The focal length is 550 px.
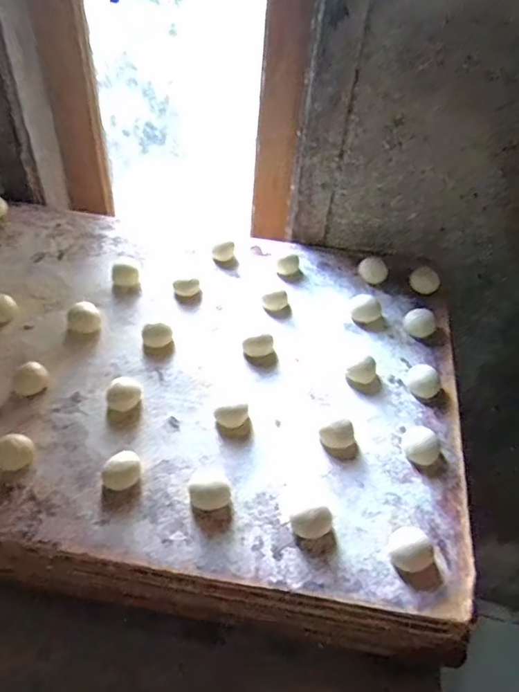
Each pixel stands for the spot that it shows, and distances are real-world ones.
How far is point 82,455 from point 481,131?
1.712 ft

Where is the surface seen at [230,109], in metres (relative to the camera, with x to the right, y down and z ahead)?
(-0.038, -0.309, 0.715)

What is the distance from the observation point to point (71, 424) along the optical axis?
510 millimetres

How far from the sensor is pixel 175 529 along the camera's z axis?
17.73 inches

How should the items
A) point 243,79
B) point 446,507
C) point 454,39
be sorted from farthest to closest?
point 243,79
point 454,39
point 446,507

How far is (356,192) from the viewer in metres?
0.655

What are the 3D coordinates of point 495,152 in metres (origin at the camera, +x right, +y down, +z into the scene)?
(0.258, -0.211, 0.598)

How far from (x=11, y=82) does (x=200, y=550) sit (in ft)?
1.847

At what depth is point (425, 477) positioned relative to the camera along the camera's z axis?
49.3 cm

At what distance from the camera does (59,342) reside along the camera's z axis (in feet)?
1.916

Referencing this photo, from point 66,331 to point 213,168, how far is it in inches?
13.16

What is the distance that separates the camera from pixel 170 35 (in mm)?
668

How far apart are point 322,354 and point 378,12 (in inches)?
13.21

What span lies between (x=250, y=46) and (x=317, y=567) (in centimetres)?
57.8

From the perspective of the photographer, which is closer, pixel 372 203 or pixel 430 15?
pixel 430 15

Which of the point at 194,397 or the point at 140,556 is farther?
the point at 194,397

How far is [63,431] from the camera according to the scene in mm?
504

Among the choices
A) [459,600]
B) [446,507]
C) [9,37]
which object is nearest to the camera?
[459,600]

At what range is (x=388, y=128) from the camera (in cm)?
59.7

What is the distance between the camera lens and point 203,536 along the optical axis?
0.448 metres

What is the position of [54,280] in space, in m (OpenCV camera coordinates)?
(-0.239, -0.076, 0.637)

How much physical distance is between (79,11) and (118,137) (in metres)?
0.154

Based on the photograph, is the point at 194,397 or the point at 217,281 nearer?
the point at 194,397
